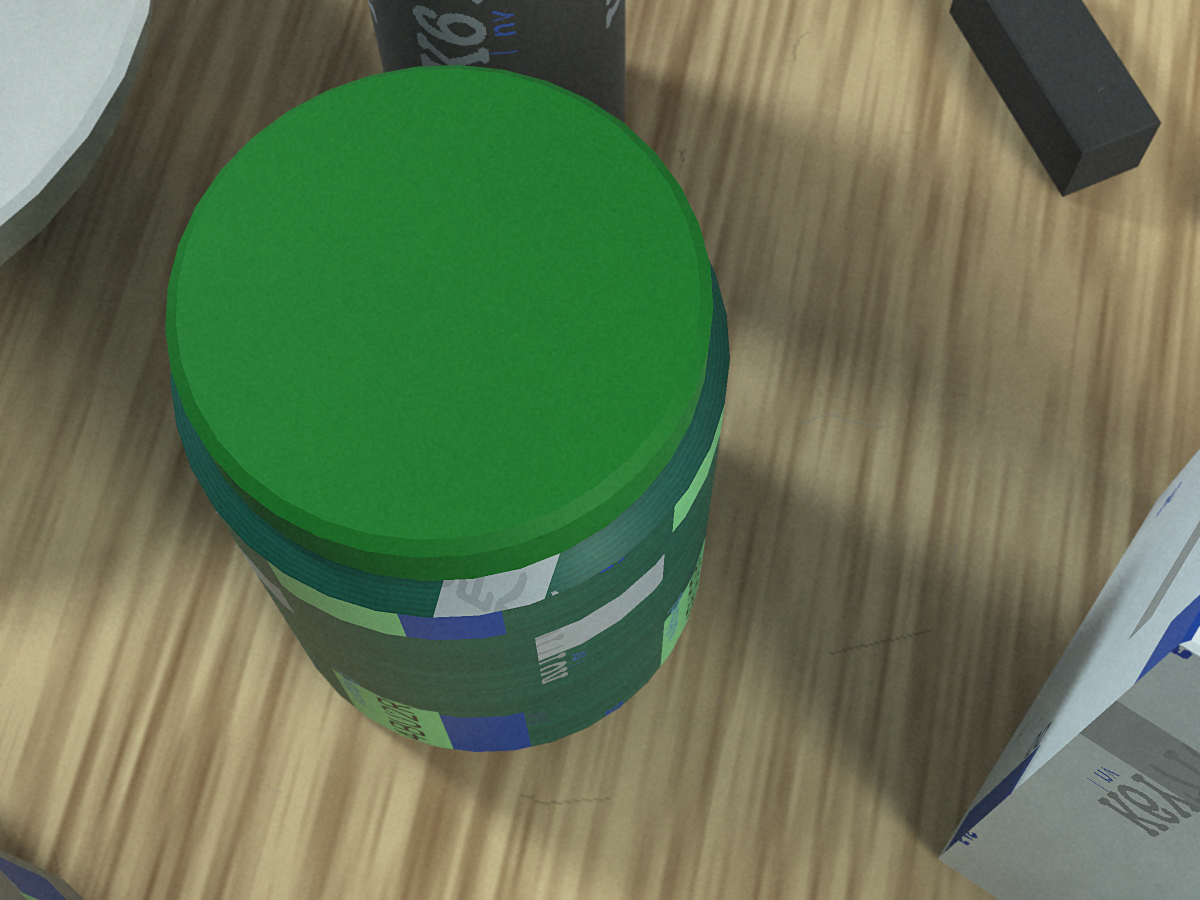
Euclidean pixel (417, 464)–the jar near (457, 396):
1.2 centimeters
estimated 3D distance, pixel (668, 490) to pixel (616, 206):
4.4 centimeters
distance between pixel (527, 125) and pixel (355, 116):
2.7 centimeters
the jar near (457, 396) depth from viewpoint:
25.3 centimeters
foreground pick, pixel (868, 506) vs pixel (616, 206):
pixel (616, 206)
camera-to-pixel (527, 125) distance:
27.0 centimeters
